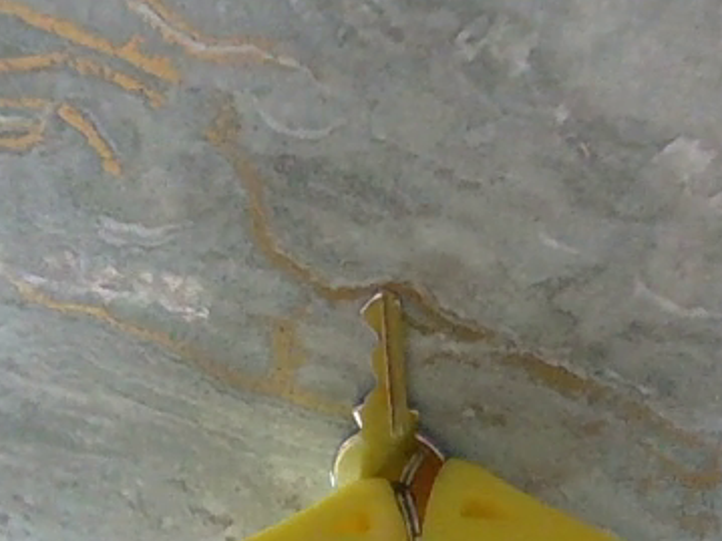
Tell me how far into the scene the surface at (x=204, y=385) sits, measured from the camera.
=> 3.6 inches.
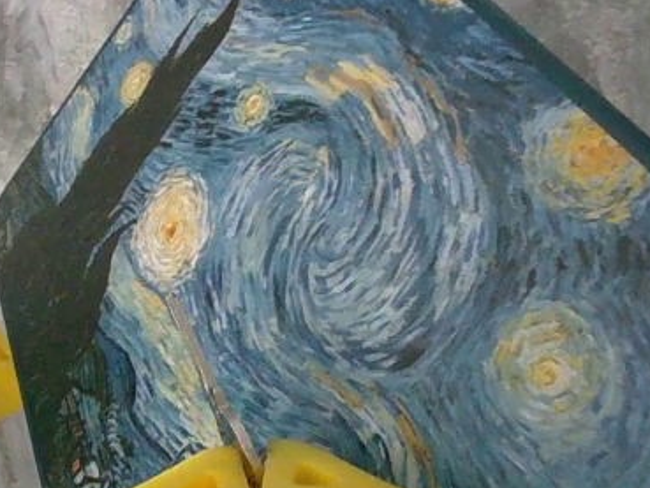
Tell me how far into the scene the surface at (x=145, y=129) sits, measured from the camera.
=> 5.7 inches.
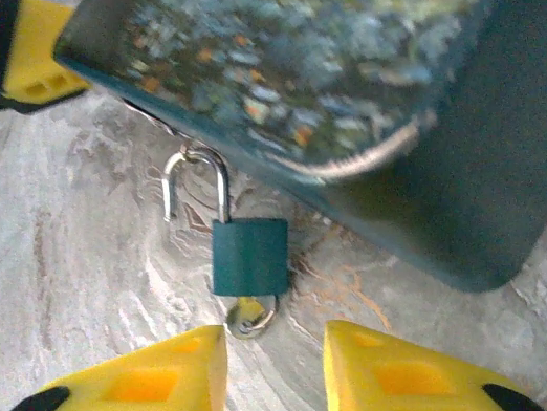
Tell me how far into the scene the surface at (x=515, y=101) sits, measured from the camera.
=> 2.5 inches.
